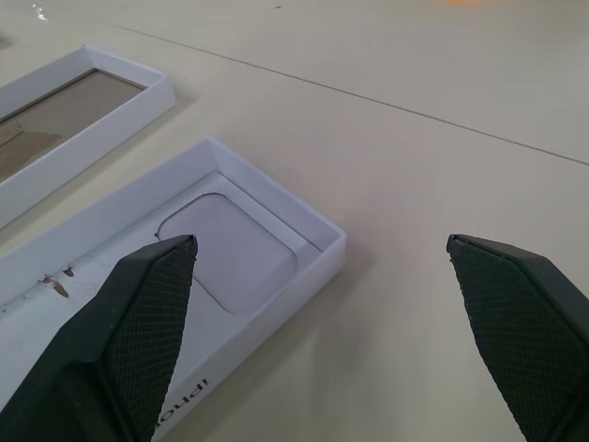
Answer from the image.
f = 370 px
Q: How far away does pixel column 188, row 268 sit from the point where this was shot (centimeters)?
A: That's 8.8 cm.
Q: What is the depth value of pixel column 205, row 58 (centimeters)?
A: The depth is 34.2 cm.
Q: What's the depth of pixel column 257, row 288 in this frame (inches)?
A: Looks like 7.1 in.
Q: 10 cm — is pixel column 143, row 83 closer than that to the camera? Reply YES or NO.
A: NO
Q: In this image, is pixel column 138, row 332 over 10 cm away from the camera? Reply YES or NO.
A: NO
